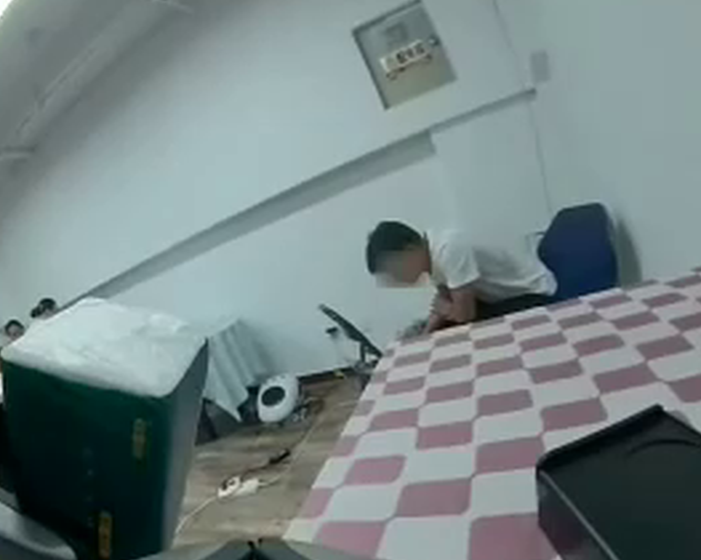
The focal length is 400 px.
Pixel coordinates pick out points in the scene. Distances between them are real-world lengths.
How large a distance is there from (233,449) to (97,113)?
3036mm

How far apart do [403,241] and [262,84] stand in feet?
5.705

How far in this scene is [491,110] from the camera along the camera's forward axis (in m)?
2.406

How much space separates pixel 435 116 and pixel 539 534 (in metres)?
2.512

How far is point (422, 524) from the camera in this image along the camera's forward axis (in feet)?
1.298

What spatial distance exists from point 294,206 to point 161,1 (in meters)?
1.691

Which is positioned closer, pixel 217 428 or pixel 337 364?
pixel 217 428

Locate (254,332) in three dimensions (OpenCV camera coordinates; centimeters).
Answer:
(-76.6, 41.3, 316.1)

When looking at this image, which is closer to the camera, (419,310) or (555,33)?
(555,33)

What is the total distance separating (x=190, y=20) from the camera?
105.02 inches

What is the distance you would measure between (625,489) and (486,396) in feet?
1.190

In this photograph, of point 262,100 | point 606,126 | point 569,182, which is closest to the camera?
point 606,126

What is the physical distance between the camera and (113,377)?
118 mm

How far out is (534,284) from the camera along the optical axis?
68.38 inches

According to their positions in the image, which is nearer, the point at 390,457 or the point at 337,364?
the point at 390,457

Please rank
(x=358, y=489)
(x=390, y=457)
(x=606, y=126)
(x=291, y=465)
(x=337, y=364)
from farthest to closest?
(x=337, y=364)
(x=291, y=465)
(x=606, y=126)
(x=390, y=457)
(x=358, y=489)

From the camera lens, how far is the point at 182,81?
278.7cm

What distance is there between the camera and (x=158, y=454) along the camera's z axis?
12.5cm

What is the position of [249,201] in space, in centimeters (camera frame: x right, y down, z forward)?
(-72.2, -58.8, 289.0)

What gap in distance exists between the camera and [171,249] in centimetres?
316.5

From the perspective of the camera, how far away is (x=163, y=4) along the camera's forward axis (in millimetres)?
2386

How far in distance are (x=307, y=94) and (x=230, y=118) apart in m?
0.595

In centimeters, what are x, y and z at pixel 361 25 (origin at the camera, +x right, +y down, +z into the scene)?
(12.0, -162.6, 246.0)
